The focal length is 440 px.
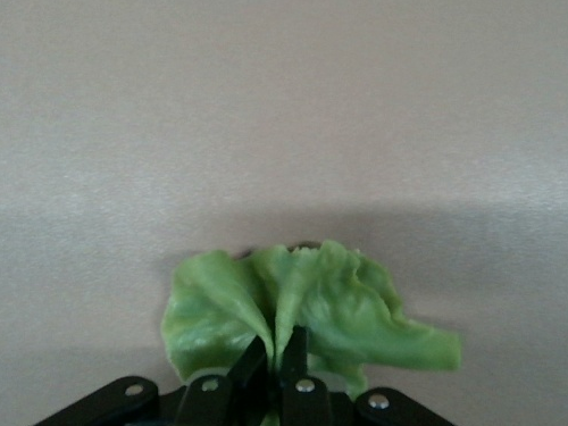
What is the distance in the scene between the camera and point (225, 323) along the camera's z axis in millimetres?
151

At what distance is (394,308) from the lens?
154mm

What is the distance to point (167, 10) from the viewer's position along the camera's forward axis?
165mm

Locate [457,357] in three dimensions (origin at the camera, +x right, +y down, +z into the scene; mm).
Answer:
(60, 50, 151)

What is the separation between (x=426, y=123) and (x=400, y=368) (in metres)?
0.09

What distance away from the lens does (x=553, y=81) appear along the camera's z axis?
0.17 meters

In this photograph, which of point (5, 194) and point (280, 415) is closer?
point (280, 415)

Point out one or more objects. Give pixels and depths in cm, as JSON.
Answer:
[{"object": "leaf", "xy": [336, 303], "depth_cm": 15.0}]

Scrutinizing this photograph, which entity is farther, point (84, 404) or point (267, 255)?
point (267, 255)

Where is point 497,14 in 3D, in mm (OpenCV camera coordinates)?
(84, -78, 166)

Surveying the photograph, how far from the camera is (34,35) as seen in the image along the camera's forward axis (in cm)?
16.4

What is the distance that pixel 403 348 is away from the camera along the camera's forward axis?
5.88 inches

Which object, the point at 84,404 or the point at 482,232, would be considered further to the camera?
the point at 482,232

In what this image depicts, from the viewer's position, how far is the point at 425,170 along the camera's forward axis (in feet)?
0.54

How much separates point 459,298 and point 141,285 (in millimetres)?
116

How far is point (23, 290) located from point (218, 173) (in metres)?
0.08

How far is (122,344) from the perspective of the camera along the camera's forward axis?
16.0 centimetres

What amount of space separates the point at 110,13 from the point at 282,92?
0.07 meters
